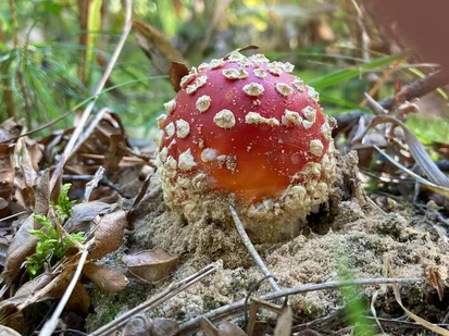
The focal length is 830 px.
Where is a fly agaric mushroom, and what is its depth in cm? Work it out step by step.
Location: (246, 144)
Edges: (159, 117), (333, 170)
Span in pixels = √((333 − 159)² + (170 − 117)²) = 182 px
True span ≈ 6.2 cm
Distance from the camera = focal length × true span ÷ span in pixels = 830 × 6.2 ÷ 182 = 28.3 cm
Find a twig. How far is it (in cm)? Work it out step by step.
Location: (286, 294)
Edges: (182, 324), (419, 278)
Span in pixels = √((419 − 182)² + (324 − 278)²) = 241 px
True span ≈ 7.1 cm
Distance from the camera = focal length × true span ÷ span in pixels = 830 × 7.1 ÷ 241 = 24.5 cm
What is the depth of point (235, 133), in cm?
27.7
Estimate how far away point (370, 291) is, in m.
0.27
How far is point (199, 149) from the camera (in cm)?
28.1
